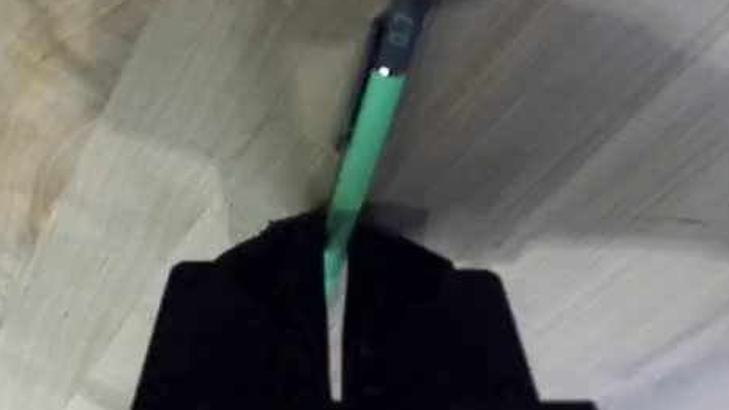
The green pen at (370, 137) sits 0.175 metres from the camera.
A straight line from point (643, 342) to the green pen at (370, 137) would be 0.142 metres long.
The actual distance between point (633, 339) and point (594, 371) is close to 0.022 metres.
